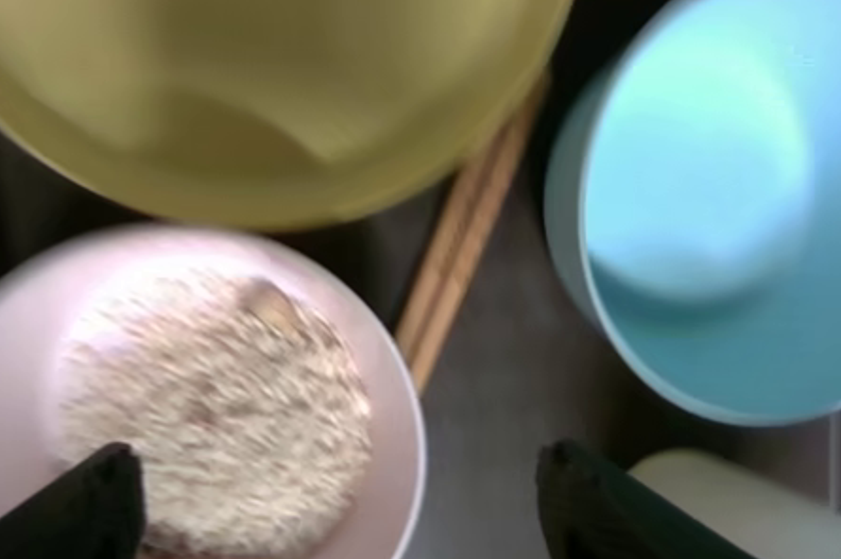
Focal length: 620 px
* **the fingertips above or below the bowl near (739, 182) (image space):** Below.
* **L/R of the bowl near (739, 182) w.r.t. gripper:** Right.
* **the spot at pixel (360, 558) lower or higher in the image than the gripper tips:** Lower.
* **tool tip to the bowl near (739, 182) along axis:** 12 cm.
